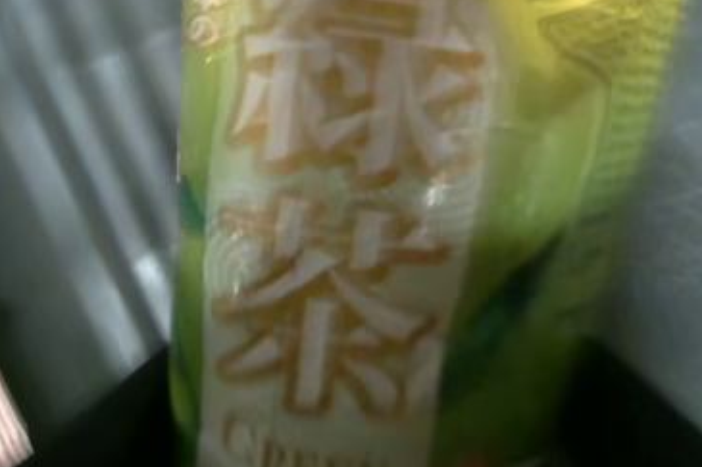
From where this photo was taken, how far away is the green packet (cm)? Round it. That's 6 centimetres.
Move the end effector until it points at the green packet — how far in each direction, sideways and vertical (cm)? Round it. That's 1 centimetre to the right and 5 centimetres up.
